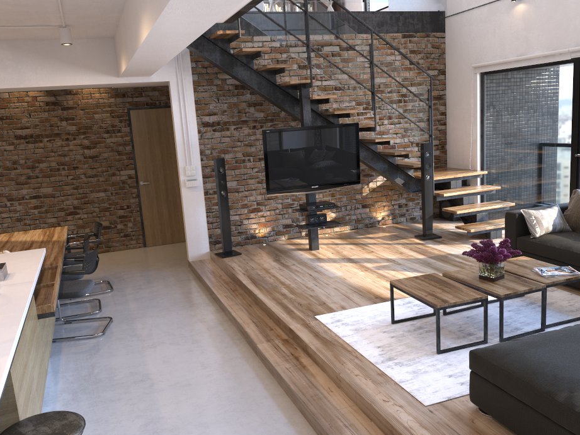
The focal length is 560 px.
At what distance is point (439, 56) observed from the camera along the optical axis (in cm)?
801

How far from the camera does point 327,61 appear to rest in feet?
21.1

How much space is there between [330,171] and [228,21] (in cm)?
203

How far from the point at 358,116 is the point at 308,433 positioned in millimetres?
5248

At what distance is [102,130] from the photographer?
8274 millimetres

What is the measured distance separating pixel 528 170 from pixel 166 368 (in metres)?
4.98

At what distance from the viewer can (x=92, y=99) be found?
26.8 ft

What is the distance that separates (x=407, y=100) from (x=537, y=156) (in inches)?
66.8

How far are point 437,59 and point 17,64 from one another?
5444mm

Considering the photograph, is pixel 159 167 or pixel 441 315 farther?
pixel 159 167

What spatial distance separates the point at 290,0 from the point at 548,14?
287cm

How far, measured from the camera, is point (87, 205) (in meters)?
8.35

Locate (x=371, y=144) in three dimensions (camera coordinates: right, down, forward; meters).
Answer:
(1.05, -0.95, 7.25)

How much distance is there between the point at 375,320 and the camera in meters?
4.43

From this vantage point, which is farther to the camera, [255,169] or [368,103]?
[255,169]

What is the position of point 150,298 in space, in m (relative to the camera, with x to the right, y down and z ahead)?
(-1.53, 0.89, 6.10)

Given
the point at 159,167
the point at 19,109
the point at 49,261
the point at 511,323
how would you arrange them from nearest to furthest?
the point at 511,323, the point at 49,261, the point at 19,109, the point at 159,167

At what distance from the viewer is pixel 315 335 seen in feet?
13.9

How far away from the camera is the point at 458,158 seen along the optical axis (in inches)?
317

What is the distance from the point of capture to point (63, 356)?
468 centimetres

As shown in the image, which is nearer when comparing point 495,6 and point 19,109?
point 495,6

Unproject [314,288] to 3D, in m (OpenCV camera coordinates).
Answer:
(0.24, 0.69, 5.37)

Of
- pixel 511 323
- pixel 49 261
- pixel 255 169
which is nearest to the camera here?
pixel 511 323
